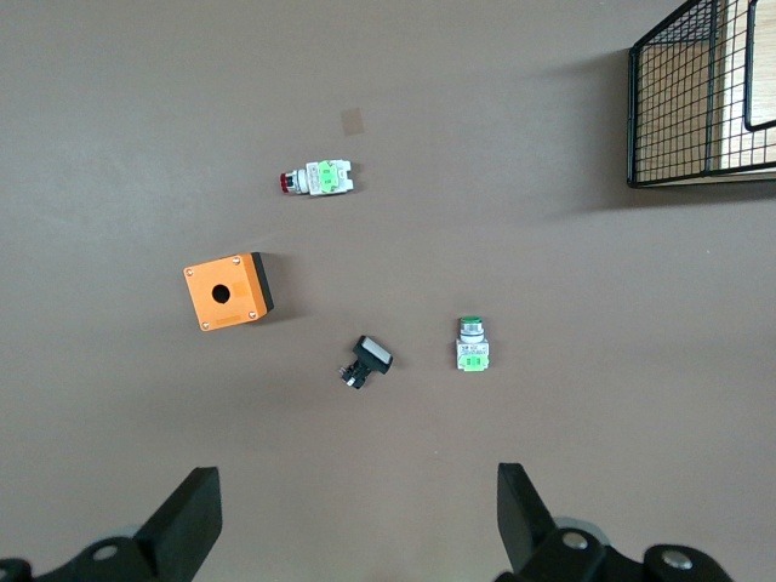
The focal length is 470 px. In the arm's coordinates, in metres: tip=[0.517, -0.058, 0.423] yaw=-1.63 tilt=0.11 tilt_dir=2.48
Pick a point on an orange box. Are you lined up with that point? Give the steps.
Orange box: at (227, 287)
Where the gripper would land: (405, 284)
Offset right in the picture: about -0.201 m
Offset up in the picture: about 0.007 m
Picture right, in the arm's axes = (cos(yaw), sin(yaw)) = (cos(-1.63), sin(-1.63)) = (-0.059, -0.998)
Picture up, in the arm's axes = (-sin(yaw), cos(yaw)) = (0.998, -0.059)
Move = offset right * picture right + offset up * picture up = -0.201 * (-0.059, -0.998) + 0.007 * (0.998, -0.059) = (0.019, 0.200) m
Goal = tip + move = (0.517, -0.058) + (0.019, 0.200) = (0.536, 0.142) m
Length of the move = sqrt(0.019^2 + 0.200^2) = 0.201 m
Lined up (within 0.02 m)? 0.201 >= 0.02, so no
